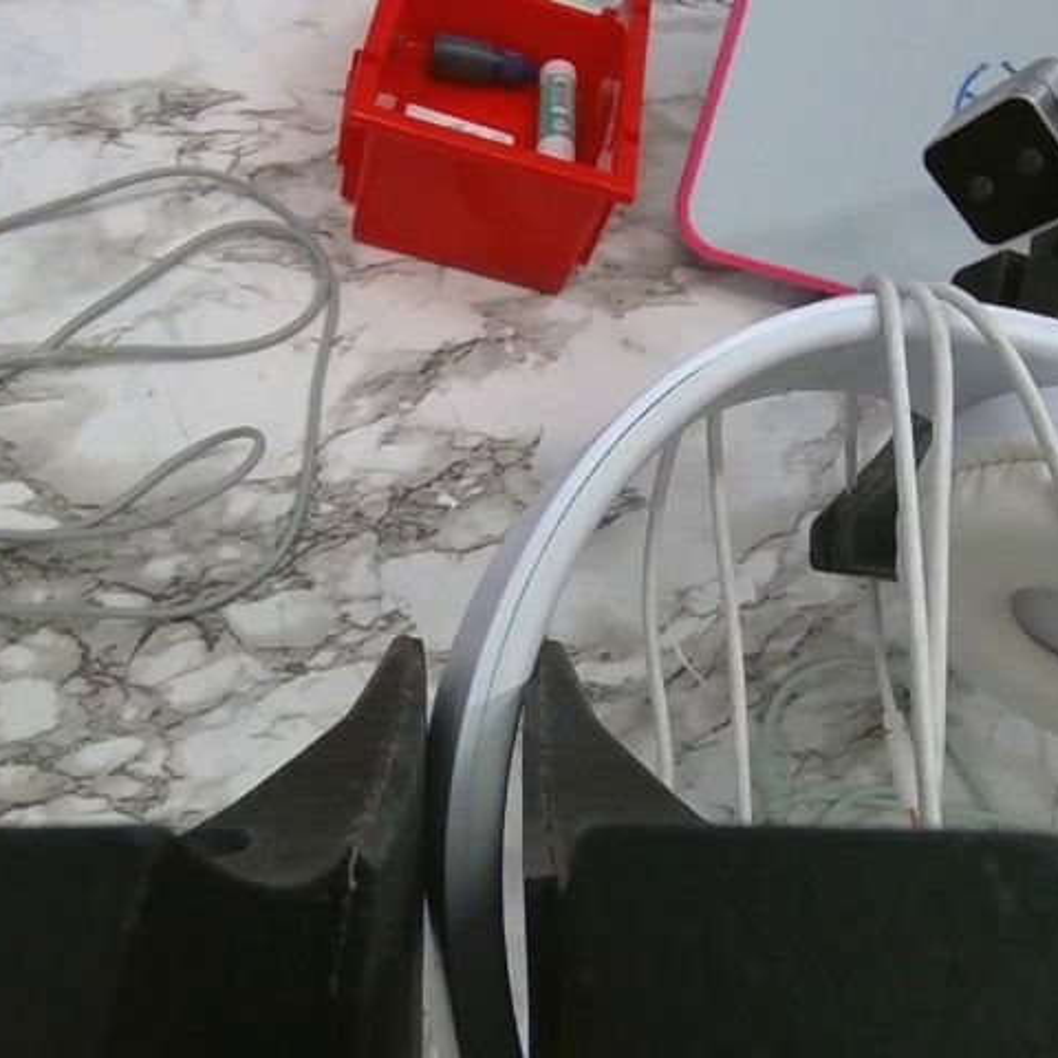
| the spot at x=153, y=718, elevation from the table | 0 millimeters |
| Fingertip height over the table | 205 millimeters |
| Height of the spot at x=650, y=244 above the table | 0 millimeters |
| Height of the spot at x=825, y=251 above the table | 36 millimeters |
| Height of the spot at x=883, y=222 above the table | 52 millimeters |
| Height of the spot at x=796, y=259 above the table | 31 millimeters |
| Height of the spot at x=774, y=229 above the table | 38 millimeters |
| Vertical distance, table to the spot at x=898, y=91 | 94 millimeters |
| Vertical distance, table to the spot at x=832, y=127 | 76 millimeters |
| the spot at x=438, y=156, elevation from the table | 63 millimeters |
